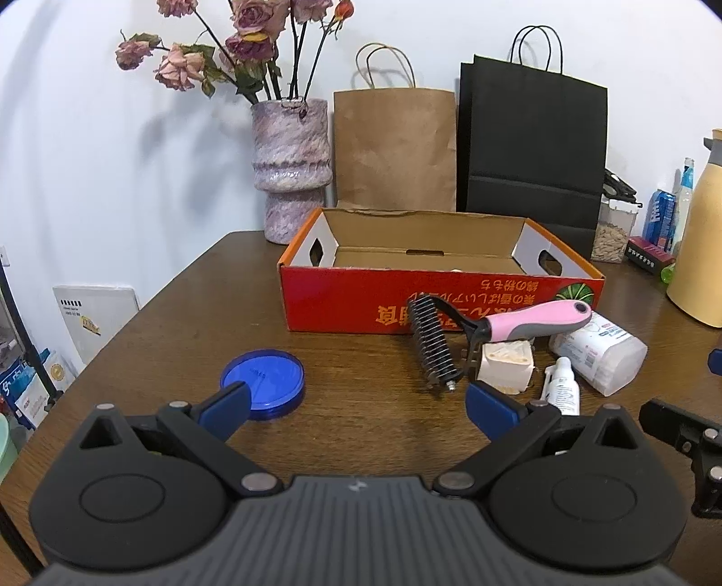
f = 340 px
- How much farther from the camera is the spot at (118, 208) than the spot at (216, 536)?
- 610 mm
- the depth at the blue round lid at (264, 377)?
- 246 mm
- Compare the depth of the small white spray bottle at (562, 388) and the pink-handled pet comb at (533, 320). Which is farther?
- The pink-handled pet comb
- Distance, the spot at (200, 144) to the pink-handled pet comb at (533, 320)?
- 660 mm
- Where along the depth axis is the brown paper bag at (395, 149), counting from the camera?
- 505 mm
